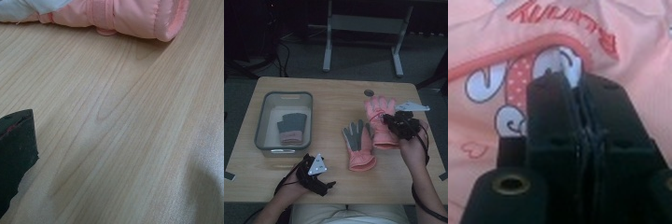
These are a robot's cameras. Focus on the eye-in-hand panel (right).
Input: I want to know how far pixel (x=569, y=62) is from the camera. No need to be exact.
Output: around 12 cm
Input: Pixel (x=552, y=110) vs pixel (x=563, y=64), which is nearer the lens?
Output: pixel (x=552, y=110)
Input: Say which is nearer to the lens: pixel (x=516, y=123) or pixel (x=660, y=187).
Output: pixel (x=660, y=187)
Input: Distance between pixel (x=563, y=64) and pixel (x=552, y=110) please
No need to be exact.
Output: around 3 cm
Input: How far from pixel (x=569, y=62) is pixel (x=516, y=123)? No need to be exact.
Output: around 2 cm
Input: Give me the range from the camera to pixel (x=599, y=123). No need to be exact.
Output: around 9 cm
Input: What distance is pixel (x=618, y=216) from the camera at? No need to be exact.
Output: around 8 cm
